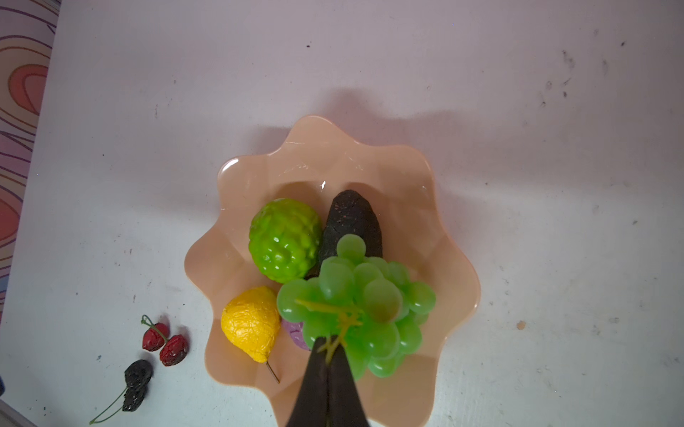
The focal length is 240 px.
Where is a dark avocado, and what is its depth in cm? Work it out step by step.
Location: (352, 214)
Edge pixels: (323, 231), (378, 220)
Size in pixels = √((378 − 323)² + (231 − 220)²) = 56 px
True size ≈ 4.8 cm
Depth = focal length × true size ÷ size in pixels = 240 × 4.8 ÷ 56 = 20.6 cm
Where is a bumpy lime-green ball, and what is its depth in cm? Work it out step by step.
Location: (283, 240)
Edge pixels: (249, 234), (319, 247)
Size in pixels = √((319 − 249)² + (247 − 234)²) = 71 px
True size ≈ 6.3 cm
Depth = focal length × true size ÷ size in pixels = 240 × 6.3 ÷ 71 = 21.3 cm
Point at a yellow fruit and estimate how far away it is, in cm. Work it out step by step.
Location: (252, 321)
Edge pixels: (224, 308), (279, 331)
Size in pixels = √((279 − 224)² + (331 − 308)²) = 60 px
True size ≈ 5.2 cm
Depth = focal length × true size ÷ size in pixels = 240 × 5.2 ÷ 60 = 20.8 cm
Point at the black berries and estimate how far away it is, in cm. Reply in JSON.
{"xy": [135, 380], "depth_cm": 30.5}
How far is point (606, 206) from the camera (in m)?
0.197
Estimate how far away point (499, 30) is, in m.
0.232
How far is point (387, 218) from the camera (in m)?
0.228
